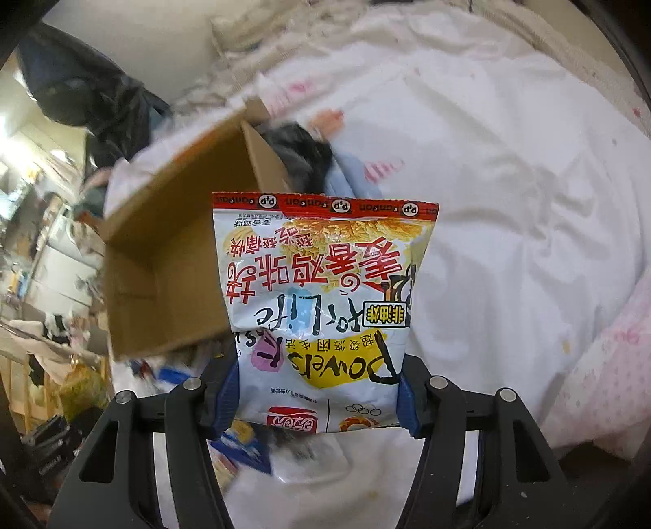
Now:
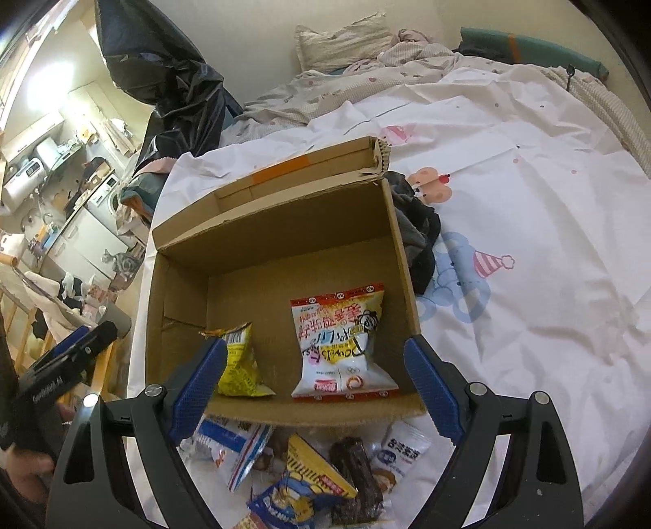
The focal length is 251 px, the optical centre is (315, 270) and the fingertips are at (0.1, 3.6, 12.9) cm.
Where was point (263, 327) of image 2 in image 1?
[197, 279]
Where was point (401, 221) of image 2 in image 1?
[287, 156]
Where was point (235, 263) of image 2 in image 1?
[167, 233]
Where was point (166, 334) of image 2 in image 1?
[123, 308]
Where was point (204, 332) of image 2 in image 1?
[155, 302]
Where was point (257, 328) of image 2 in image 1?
[193, 282]
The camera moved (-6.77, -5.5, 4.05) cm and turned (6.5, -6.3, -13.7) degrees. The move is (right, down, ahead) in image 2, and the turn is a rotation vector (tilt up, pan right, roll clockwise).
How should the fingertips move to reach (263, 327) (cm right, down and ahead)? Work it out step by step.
Same point in image 1: (197, 279)
Lens distortion: too large to triangulate
Depth by eye ≈ 29.4 cm
Right of the camera ≈ -6.2 cm
Down from the camera ≈ 6.8 cm
From the fingertips = (right, down, depth) − fingertips = (-6.2, 6.8, 29.4) − (0.1, 3.6, 12.9) = (-6.3, 3.2, 16.5) cm
Would closing now pinch that exact spot? no
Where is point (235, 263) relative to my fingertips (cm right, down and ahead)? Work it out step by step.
Same point in image 1: (167, 233)
Lens distortion: too large to triangulate
Depth by eye ≈ 31.9 cm
Right of the camera ≈ -10.5 cm
Down from the camera ≈ -1.0 cm
From the fingertips = (right, down, depth) − fingertips = (-10.5, -1.0, 31.9) − (0.1, 3.6, 12.9) = (-10.6, -4.6, 19.0) cm
Would closing now pinch that exact spot? no
